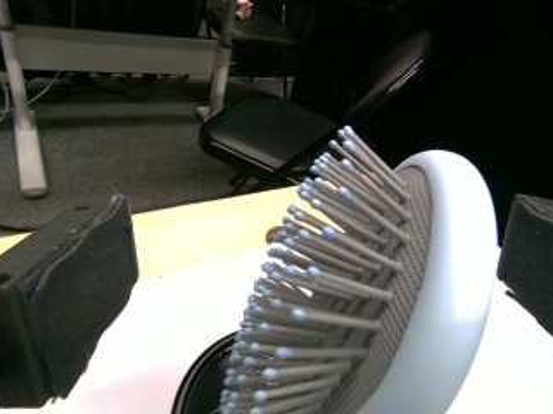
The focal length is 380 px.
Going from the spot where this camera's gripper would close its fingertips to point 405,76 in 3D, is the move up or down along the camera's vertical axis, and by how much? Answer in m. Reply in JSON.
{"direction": "up", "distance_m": 0.244}

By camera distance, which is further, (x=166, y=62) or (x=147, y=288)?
(x=166, y=62)

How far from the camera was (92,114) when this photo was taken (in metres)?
1.626

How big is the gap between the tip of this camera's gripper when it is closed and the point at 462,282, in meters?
0.055

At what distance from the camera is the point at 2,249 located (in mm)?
322

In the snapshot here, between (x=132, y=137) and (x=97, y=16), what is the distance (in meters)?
0.502

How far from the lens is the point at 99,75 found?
1909mm

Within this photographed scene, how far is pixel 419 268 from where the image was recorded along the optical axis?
0.213 ft

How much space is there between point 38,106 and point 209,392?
1780mm

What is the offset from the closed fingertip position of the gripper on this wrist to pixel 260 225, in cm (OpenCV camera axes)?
(-3.3, 1.8, 31.1)

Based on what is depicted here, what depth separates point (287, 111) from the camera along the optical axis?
1.103 meters

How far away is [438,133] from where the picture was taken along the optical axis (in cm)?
113.1

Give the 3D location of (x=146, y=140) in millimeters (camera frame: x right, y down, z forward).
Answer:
(-537, -275, 1573)

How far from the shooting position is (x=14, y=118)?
4.882ft

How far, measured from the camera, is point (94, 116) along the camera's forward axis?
1620mm

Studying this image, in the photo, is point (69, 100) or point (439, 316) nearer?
point (439, 316)

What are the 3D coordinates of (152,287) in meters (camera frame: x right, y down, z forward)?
(-0.099, 0.064, 0.305)

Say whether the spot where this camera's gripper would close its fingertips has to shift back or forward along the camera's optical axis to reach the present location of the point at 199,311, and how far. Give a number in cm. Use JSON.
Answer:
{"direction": "forward", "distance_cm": 18.7}

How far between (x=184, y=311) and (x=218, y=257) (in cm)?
8.3

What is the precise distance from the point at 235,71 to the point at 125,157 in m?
1.000

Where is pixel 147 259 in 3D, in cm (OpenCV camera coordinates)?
(-11.7, 4.8, 34.7)

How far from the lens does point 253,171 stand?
904 mm

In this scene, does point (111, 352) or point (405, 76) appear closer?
point (111, 352)

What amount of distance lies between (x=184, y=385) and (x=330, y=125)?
3.301 feet

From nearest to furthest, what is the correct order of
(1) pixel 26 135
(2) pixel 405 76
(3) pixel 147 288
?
1. (3) pixel 147 288
2. (2) pixel 405 76
3. (1) pixel 26 135

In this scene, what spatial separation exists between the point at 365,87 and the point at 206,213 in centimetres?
60.1

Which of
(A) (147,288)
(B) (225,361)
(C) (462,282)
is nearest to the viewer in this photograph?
(C) (462,282)
